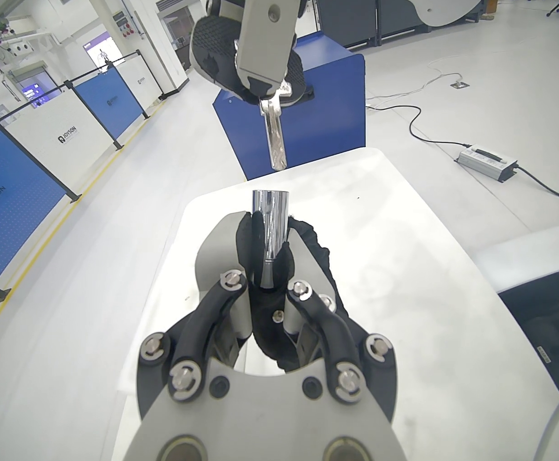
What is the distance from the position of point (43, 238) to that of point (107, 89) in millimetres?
2997

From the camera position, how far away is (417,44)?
2.95m

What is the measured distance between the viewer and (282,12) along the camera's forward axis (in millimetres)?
86

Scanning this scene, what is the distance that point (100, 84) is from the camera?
3460mm

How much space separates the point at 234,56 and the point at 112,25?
6.56m

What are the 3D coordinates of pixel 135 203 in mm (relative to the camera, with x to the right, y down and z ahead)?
(-1476, -274, 2132)

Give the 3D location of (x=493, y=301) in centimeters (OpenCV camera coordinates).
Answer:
(29.9, 9.9, 29.5)

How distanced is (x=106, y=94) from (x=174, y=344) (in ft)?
17.14

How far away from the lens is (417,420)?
0.24 m

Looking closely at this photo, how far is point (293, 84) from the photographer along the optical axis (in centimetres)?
11.8

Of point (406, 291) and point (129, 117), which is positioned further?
point (129, 117)

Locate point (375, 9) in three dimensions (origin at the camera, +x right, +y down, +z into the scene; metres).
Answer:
(1.416, -3.245, 3.041)

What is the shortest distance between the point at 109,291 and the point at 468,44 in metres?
4.58

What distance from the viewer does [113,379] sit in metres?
0.99

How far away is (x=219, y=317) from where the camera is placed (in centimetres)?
7.5

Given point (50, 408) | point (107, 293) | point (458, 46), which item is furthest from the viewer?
point (458, 46)

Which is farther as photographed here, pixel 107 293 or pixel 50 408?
pixel 107 293

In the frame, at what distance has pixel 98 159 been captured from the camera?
3.29m

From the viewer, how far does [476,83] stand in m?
1.88

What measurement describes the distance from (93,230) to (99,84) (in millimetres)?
3160

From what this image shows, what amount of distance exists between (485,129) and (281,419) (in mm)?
2117

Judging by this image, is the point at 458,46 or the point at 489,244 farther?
the point at 458,46

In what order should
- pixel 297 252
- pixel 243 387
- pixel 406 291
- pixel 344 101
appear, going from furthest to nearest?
pixel 344 101 → pixel 406 291 → pixel 297 252 → pixel 243 387
